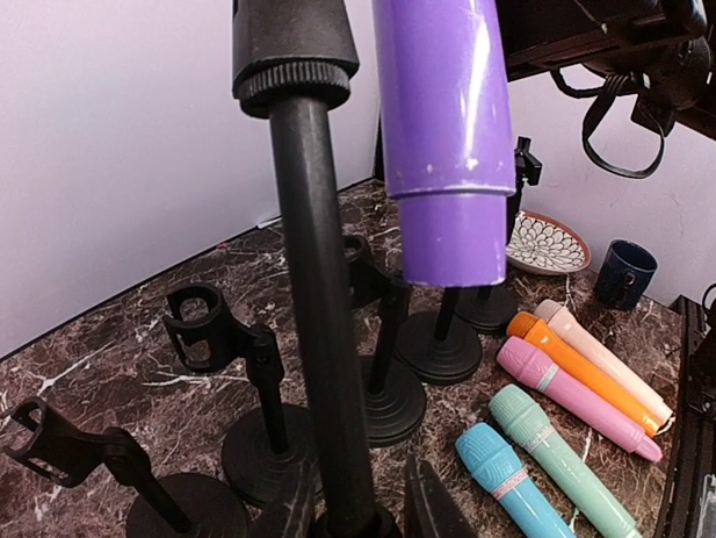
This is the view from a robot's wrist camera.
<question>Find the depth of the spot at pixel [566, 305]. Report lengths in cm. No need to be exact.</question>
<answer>56</answer>
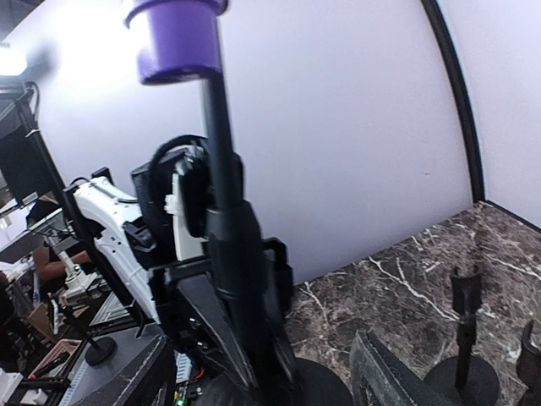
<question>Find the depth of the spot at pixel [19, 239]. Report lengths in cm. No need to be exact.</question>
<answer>68</answer>
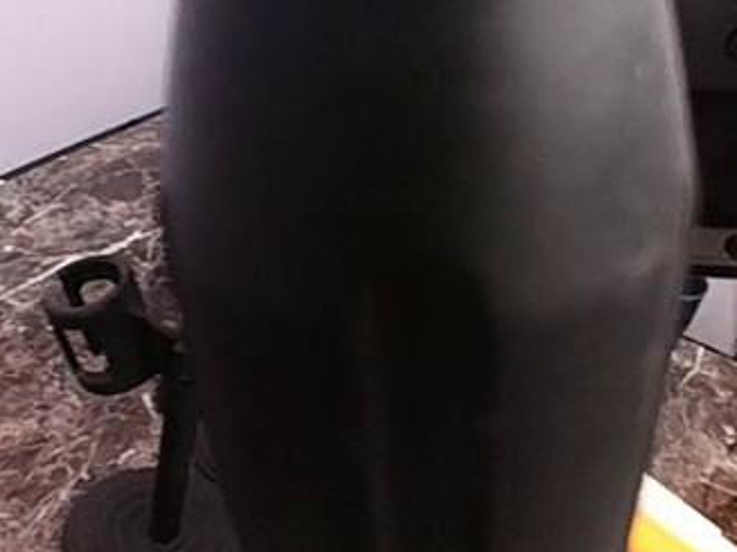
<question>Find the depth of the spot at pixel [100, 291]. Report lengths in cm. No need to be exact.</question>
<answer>31</answer>
